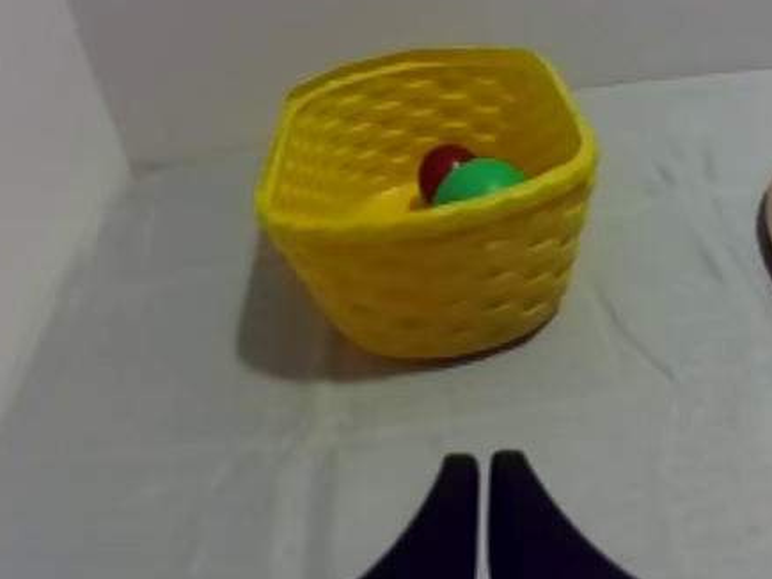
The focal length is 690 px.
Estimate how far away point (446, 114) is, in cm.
51.3
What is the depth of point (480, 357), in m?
0.395
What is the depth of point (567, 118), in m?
0.391
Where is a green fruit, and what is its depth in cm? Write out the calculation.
Pixel: (485, 169)
Endpoints: (438, 187), (516, 167)
Size in the image = √((516 - 438)² + (187 - 167)²) = 81 px
Real size ≈ 5.1 cm
Distance = focal length × real size / size in the image = 690 × 5.1 / 81 = 43.4 cm
